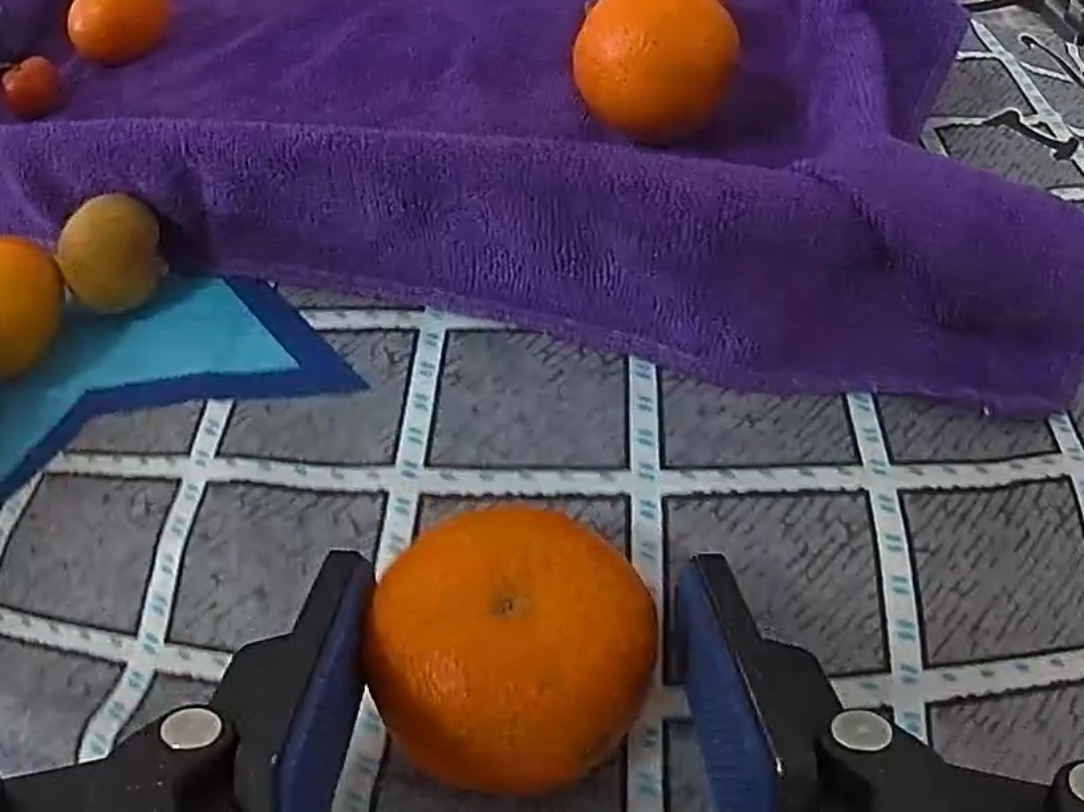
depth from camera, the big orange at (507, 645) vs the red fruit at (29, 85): closer
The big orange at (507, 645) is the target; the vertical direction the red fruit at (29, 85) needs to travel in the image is down.
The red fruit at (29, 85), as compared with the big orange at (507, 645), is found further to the left in the image.
